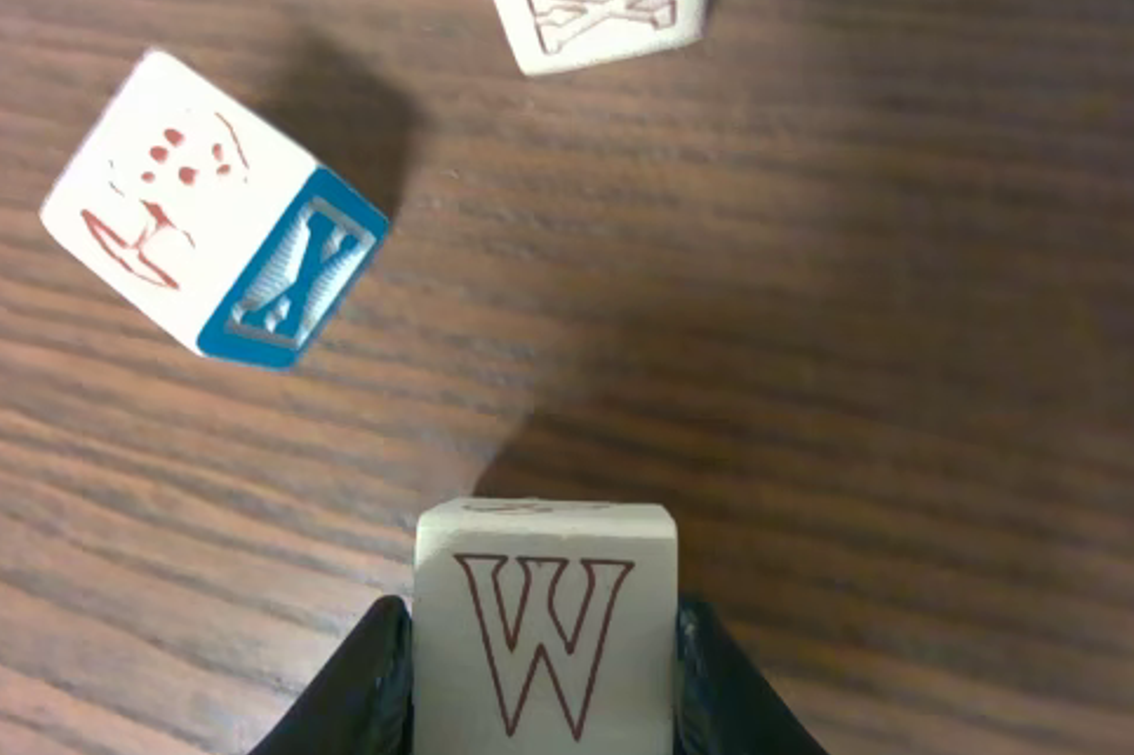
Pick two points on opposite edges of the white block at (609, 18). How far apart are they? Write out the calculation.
Physical size ~ 3.0 cm
Edges: (502, 18), (704, 18)
Size in pixels = 704 - 502 = 202 px
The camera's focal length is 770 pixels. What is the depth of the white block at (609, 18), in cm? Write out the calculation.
Depth = focal length * physical size / size in pixels = 770 * 3.0 / 202 = 11.4 cm
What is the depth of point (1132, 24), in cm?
11.1
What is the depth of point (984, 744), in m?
0.106
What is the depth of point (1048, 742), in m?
0.105
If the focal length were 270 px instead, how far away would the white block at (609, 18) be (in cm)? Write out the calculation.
Depth = focal length * physical size / size in pixels = 270 * 3.0 / 202 = 4.0 cm
